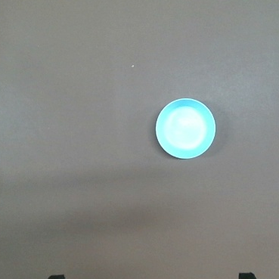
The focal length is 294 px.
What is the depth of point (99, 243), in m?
0.680
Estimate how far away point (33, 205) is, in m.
0.671
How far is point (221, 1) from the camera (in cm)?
59.4
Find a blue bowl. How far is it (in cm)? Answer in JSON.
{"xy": [185, 128], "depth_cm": 62.8}
